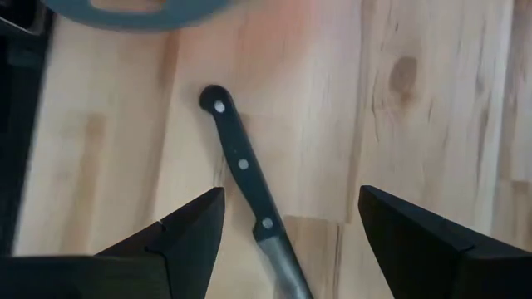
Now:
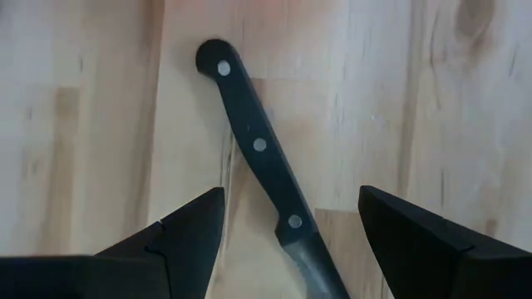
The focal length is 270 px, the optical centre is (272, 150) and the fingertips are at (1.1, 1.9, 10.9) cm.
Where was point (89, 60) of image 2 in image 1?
[115, 94]
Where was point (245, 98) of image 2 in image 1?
[234, 128]
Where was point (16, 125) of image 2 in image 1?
[53, 143]
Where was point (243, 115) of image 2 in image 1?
[232, 142]
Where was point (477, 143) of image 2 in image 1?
[408, 170]
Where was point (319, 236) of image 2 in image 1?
[286, 235]
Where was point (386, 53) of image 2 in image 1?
[343, 102]
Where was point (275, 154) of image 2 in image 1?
[255, 171]
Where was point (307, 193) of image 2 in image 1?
[277, 202]
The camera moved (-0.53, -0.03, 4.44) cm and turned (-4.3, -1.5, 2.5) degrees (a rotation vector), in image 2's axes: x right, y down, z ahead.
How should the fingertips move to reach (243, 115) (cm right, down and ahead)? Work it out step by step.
Match in image 1: (232, 142)
Lens distortion: small
Without the rotation = (232, 142) rotated by (4.3, 1.5, -2.5) degrees = (238, 123)
Shift in y = 123 - 115 = 8 px, too small to triangulate
Depth ≈ 12.5 cm
Right of the camera = (x - centre x) * depth / focal length = (243 - 272) * 12.5 / 270 = -1.3 cm
Down from the camera = (y - centre y) * depth / focal length = (115 - 150) * 12.5 / 270 = -1.6 cm
Offset = (right, down, depth) - fingertips = (-1.3, -1.6, 12.5) - (1.1, 1.9, 10.9) = (-2.4, -3.5, 1.6) cm
Would closing now pinch that exact spot? no
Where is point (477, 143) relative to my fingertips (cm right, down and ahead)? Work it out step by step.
Match in image 1: (408, 170)
Lens distortion: small
Without the rotation = (408, 170) rotated by (4.3, 1.5, -2.5) degrees = (417, 144)
Shift in x = 417 - 477 = -60 px
Pixels from centre = 417 - 272 = 145 px
Depth = (focal length * move right - pixels from centre * move ahead) / shift = (270 * (-0.53) - 145 * 4.44) / (-60) = (-143.1 - 643.8) / (-60) = -786.9 / (-60) = 13.1 cm
Right of the camera ≈ 10.1 cm
Down from the camera ≈ -0.3 cm
Offset = (right, down, depth) - fingertips = (10.1, -0.3, 13.1) - (1.1, 1.9, 10.9) = (9.0, -2.2, 2.2) cm
Would closing now pinch that exact spot? no
